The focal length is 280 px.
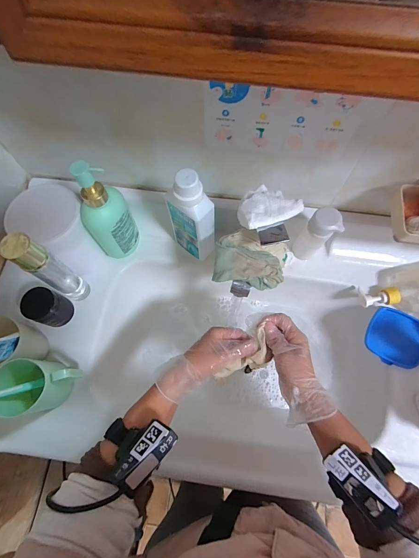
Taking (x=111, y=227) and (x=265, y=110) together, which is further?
(x=111, y=227)

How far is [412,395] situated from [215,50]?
573mm

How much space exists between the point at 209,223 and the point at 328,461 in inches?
13.81

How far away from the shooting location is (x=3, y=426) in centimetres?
43.4

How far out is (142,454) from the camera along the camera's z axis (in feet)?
0.936

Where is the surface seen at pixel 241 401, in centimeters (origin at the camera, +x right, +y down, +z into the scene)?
(6.4, 25.0, 56.6)

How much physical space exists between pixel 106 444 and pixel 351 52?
0.419 m

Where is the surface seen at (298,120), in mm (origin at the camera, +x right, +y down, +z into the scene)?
(119, -211, 372)

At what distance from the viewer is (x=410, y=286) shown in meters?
0.507

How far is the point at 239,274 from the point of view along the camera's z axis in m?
0.406

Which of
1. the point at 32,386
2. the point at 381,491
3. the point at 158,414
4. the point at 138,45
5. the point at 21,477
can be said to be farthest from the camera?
the point at 21,477

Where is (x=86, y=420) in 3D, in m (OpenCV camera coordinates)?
(-0.247, 0.283, 0.561)

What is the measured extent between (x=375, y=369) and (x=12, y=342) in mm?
600

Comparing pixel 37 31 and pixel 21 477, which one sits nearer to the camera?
pixel 37 31

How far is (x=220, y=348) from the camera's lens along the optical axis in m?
0.381

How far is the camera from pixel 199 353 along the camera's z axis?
1.236ft

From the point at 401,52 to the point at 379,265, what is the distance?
1.491 feet

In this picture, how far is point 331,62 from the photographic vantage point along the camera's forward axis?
18.6 cm

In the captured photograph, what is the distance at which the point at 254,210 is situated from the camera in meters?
0.399

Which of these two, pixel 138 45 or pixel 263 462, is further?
pixel 263 462

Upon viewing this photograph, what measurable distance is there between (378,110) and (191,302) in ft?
1.520

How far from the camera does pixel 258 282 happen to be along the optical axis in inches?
16.43

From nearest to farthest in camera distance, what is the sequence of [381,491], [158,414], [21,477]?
[381,491], [158,414], [21,477]
